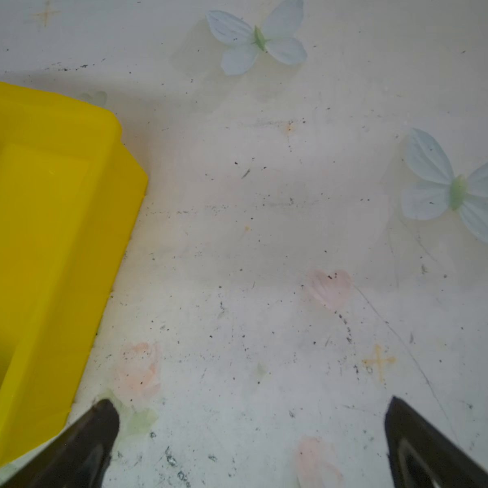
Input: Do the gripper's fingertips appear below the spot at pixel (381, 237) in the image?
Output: Yes.
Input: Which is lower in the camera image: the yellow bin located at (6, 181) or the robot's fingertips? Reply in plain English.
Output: The robot's fingertips are lower in the camera image.
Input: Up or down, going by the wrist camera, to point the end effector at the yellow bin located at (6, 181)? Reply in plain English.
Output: Shift up.
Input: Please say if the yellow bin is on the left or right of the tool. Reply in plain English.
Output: Confirmed: left.
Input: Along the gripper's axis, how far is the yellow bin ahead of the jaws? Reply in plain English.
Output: 20.7 cm more.
